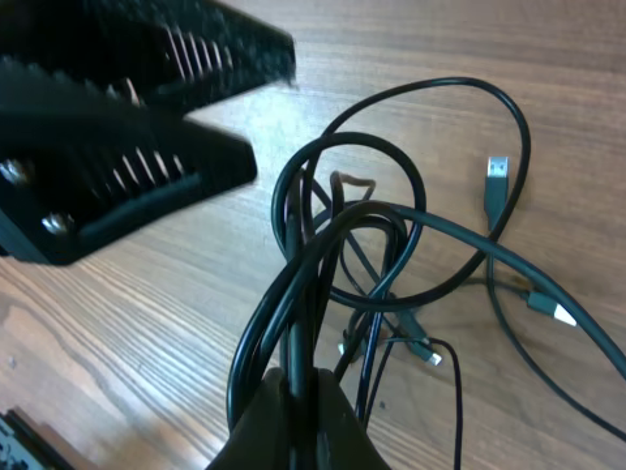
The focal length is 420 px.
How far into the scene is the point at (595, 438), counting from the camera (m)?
0.263
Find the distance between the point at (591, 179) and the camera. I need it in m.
0.277
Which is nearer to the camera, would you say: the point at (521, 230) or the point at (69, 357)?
point at (521, 230)
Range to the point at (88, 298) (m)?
0.478
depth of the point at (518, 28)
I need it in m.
0.305
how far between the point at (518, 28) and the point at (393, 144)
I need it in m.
0.118
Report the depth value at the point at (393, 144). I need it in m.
0.336
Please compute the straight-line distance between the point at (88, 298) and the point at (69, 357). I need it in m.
0.074
